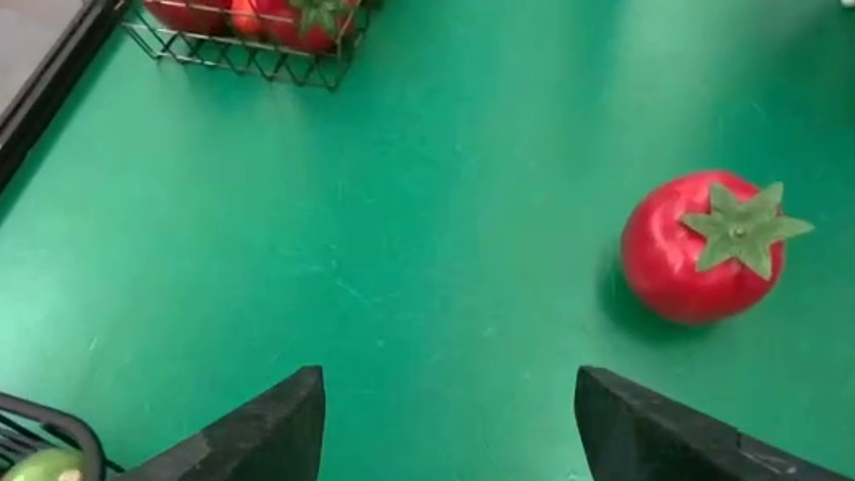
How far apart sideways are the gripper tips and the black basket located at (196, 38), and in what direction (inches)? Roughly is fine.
7 in left

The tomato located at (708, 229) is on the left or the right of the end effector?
Right

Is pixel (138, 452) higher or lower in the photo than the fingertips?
Lower

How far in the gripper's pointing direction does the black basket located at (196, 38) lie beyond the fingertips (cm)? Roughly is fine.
About 36 cm

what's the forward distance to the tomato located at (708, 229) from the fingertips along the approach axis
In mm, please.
About 123 mm

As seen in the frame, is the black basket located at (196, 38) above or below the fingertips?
Above

